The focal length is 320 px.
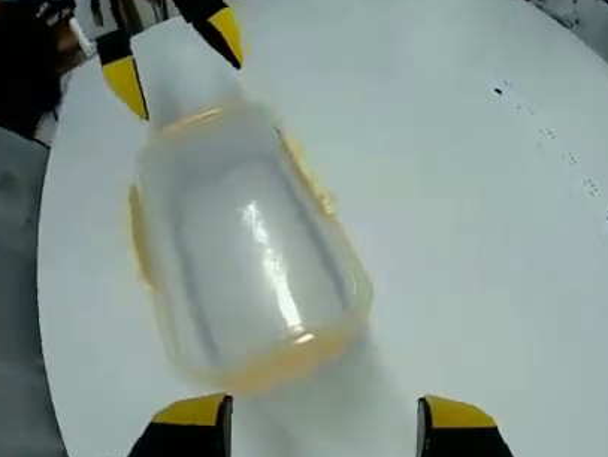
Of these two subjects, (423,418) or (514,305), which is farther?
(514,305)

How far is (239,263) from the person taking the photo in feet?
0.779

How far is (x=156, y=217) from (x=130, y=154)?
104mm

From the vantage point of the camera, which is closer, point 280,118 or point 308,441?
point 308,441

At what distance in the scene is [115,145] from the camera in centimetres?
32.0

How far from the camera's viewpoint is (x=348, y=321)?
8.28 inches

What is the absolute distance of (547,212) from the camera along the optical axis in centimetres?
23.9

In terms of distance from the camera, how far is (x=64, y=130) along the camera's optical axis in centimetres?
35.8

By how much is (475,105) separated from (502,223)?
164mm

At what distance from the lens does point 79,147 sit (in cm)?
33.1

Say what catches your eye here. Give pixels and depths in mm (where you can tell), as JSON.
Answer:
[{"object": "yellow latches", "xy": [308, 176]}, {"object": "container", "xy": [239, 245], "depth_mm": 245}]

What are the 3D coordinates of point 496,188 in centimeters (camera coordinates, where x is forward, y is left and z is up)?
(25.5, -18.0, 4.0)

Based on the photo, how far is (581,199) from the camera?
0.803 ft

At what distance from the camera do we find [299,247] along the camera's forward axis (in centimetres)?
24.1

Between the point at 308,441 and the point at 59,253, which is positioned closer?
the point at 308,441

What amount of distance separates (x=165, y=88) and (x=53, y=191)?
19.7cm

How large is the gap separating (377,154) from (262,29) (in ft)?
1.035

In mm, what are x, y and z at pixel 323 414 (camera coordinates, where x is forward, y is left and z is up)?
(181, -12, -122)
